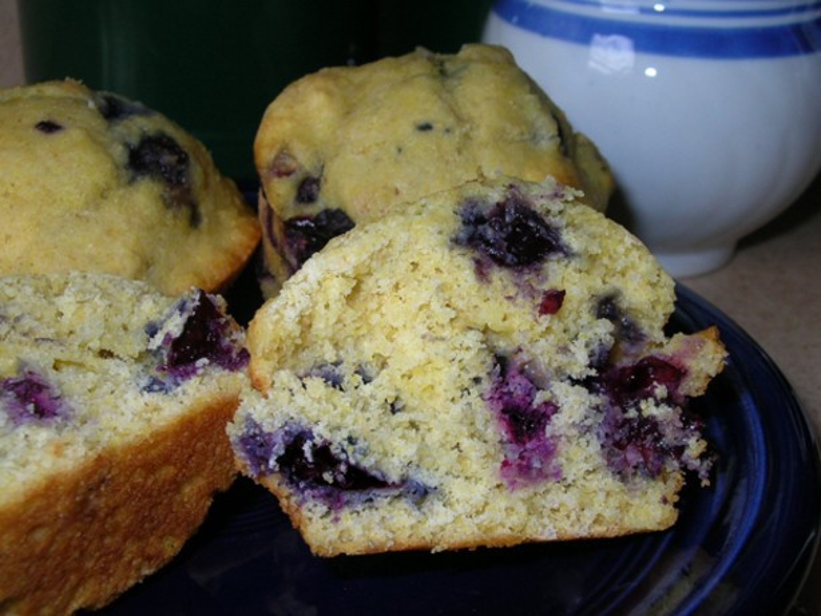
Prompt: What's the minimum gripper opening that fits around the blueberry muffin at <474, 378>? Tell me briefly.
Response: About 2.8 inches.

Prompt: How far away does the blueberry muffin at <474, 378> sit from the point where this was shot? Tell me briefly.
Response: About 8.5 inches from the camera.

